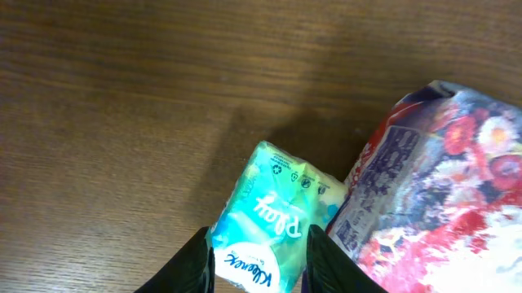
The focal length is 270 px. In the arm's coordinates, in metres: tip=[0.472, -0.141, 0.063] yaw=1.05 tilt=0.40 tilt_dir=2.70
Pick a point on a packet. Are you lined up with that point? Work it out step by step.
Packet: pixel (287, 198)
Spot straight below the gripper: (262, 212)
Error right in the image ≈ 0.012 m
Error up in the image ≈ 0.007 m
Image right, in the arm's axes = (cos(yaw), sin(yaw)) = (cos(1.05), sin(1.05)) = (0.498, 0.867)
Image up, in the arm's axes = (-sin(yaw), cos(yaw)) = (-0.867, 0.498)
Move = error right × image right + error up × image up = 0.012 × (0.498, 0.867) + 0.007 × (-0.867, 0.498) = (0.000, 0.014) m
Target = tip + move = (0.472, -0.141) + (0.000, 0.014) = (0.472, -0.127) m
Distance to move = √(0.000² + 0.014²) = 0.014 m
Lined up (within 0.02 m)? 0.014 < 0.02, so yes
